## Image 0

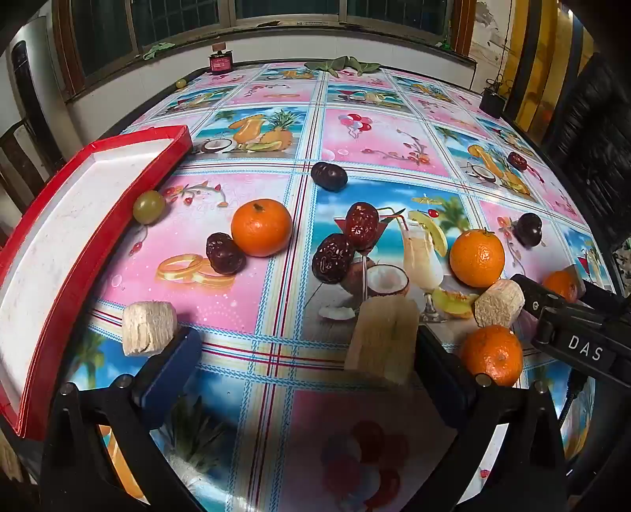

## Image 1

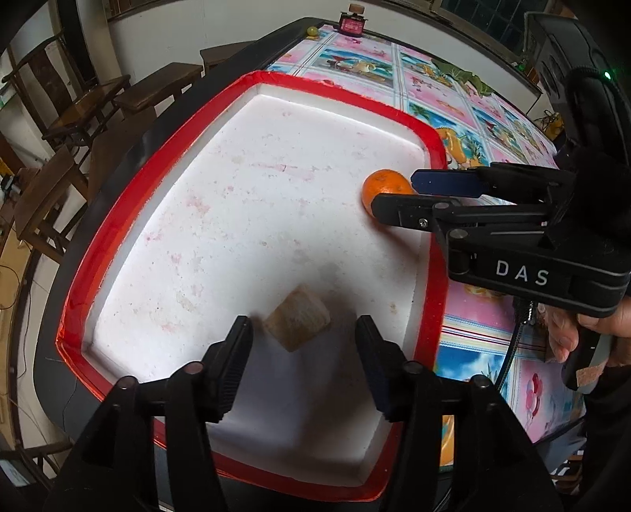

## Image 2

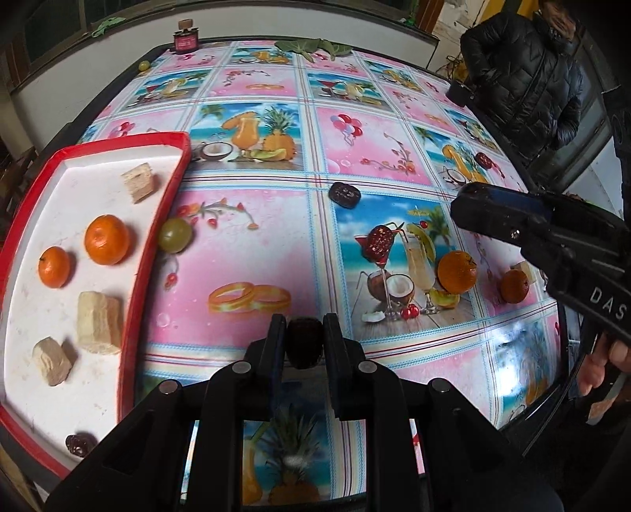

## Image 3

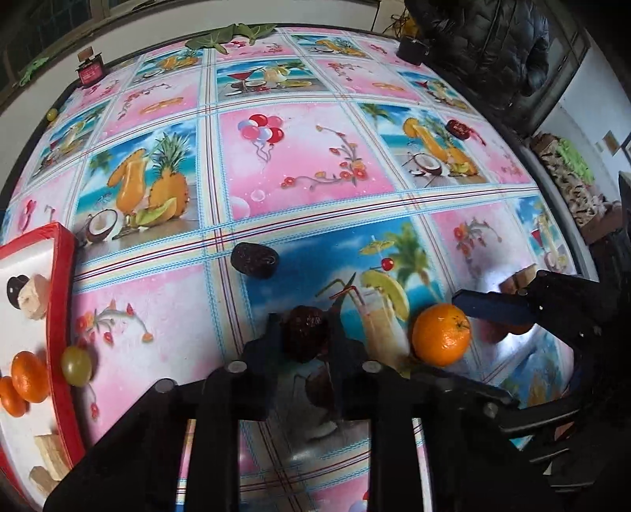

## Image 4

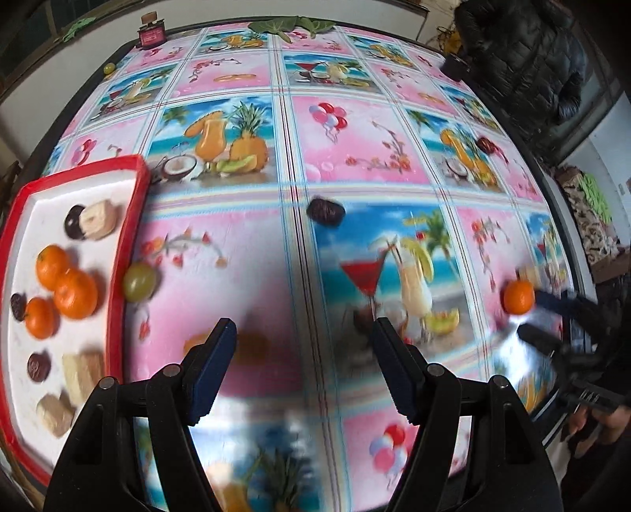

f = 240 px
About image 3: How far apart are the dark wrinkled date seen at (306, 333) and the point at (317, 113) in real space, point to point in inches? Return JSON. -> {"answer_in": 7.9}
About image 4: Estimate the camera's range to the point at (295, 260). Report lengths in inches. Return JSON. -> {"answer_in": 6.4}
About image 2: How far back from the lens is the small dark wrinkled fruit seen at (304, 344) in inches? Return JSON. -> {"answer_in": 4.4}
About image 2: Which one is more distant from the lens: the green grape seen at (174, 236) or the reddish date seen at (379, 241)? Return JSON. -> {"answer": "reddish date"}
